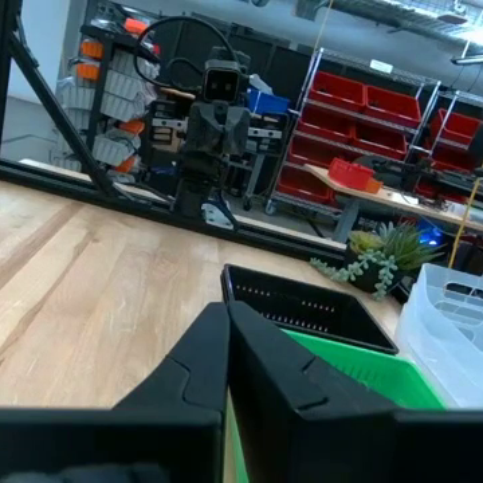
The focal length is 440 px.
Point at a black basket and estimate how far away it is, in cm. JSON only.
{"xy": [315, 310], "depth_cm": 47.9}
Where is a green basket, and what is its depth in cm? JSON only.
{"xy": [387, 373], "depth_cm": 35.5}
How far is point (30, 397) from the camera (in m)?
0.31
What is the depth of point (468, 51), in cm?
420.6
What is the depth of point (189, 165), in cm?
71.8
